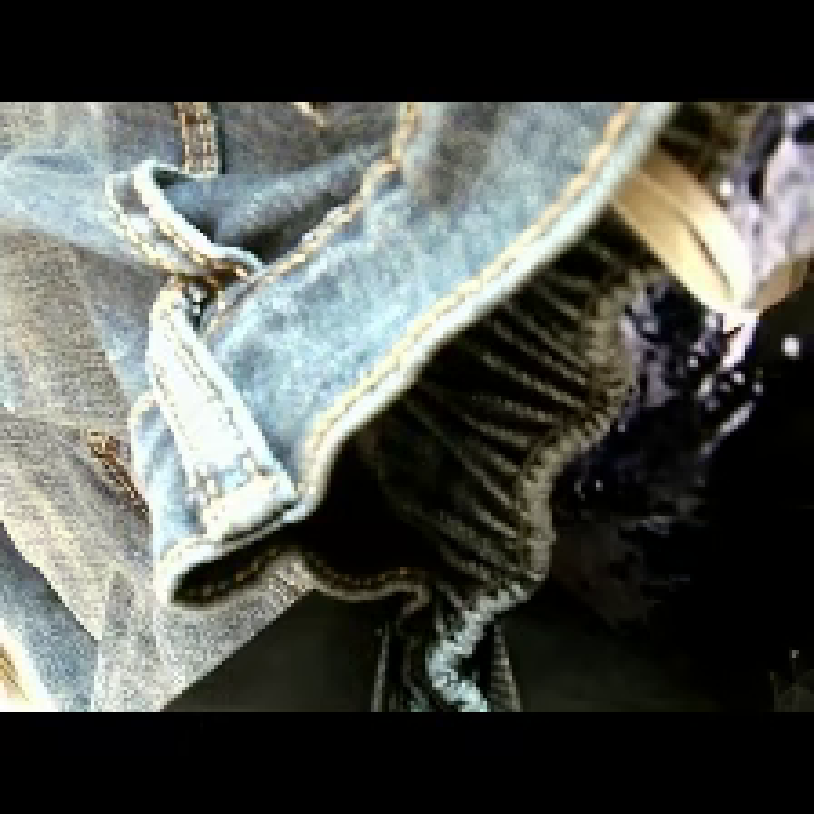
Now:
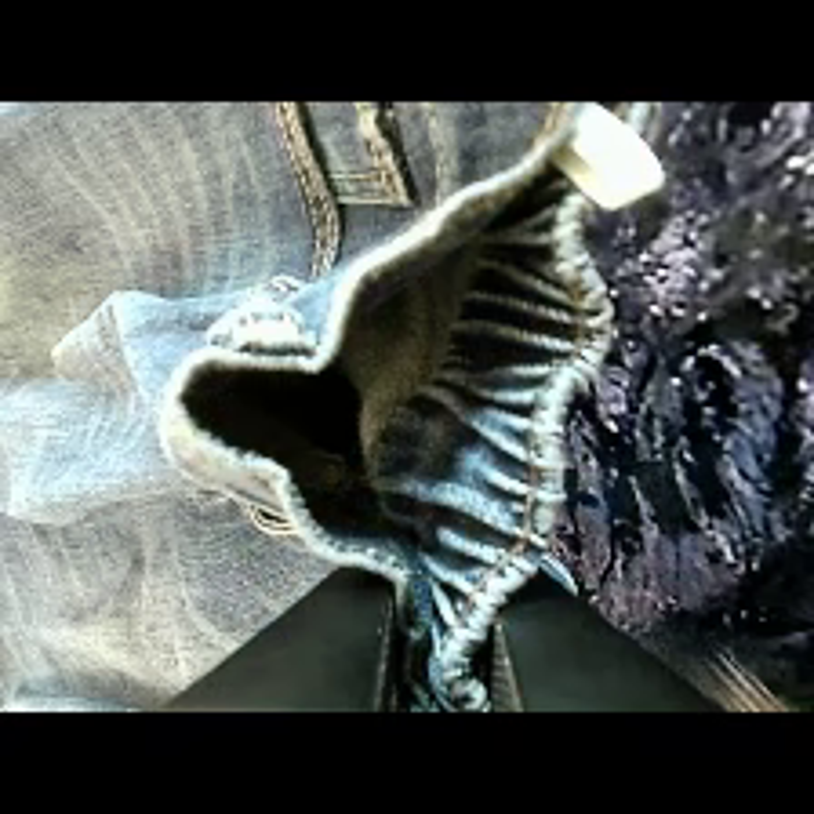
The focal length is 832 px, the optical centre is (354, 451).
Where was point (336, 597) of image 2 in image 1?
on the gripper
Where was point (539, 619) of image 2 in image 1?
on the gripper
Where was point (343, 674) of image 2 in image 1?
on the gripper
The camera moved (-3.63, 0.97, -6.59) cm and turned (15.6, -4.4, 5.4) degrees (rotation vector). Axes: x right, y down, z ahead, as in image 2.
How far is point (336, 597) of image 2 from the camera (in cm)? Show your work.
In image 1: it moves with the camera, so can't triangulate
Depth: about 12.6 cm
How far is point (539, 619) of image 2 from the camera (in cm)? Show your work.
In image 1: it moves with the camera, so can't triangulate
Depth: about 12.1 cm
